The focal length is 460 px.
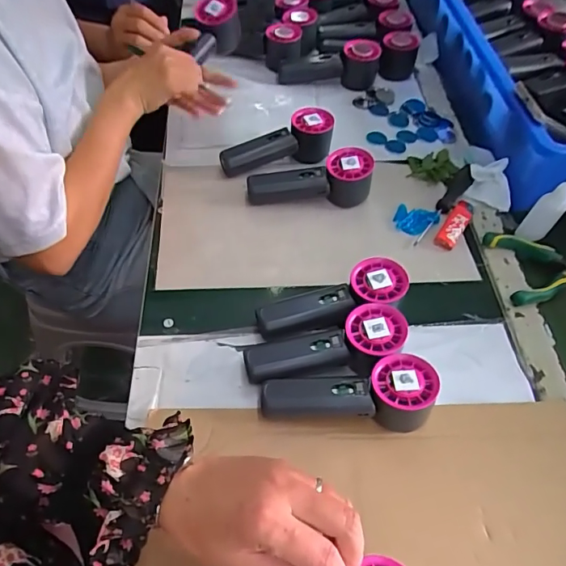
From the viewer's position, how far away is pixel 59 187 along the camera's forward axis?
0.48m

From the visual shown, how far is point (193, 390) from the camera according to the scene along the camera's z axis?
0.45m

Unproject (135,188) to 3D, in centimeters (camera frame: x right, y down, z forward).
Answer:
(-24.0, -15.1, 74.5)

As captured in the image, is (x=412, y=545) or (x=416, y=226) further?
(x=416, y=226)

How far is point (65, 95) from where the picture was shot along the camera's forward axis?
1.680 feet

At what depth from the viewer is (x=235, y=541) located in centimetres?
26.8

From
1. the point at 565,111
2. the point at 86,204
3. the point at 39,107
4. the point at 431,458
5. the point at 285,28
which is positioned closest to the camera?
the point at 431,458

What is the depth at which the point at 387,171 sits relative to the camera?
659mm

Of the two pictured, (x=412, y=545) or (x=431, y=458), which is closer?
(x=412, y=545)

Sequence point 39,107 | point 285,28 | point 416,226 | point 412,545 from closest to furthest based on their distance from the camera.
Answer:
point 412,545
point 39,107
point 416,226
point 285,28

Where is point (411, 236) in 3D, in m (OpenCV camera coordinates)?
(0.159, -0.056, 0.588)

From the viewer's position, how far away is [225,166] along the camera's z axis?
625mm

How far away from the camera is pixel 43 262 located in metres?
0.51

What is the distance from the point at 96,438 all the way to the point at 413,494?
27.4cm

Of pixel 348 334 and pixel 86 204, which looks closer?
pixel 348 334

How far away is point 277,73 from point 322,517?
69.2 cm

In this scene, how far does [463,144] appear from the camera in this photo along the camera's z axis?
70.2cm

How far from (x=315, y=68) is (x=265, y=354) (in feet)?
1.76

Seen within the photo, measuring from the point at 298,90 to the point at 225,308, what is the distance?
440 millimetres

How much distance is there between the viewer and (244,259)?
0.55m

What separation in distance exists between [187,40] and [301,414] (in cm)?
51.0

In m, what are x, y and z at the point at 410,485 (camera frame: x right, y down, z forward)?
(0.113, 0.181, 0.404)

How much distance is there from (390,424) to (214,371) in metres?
0.18
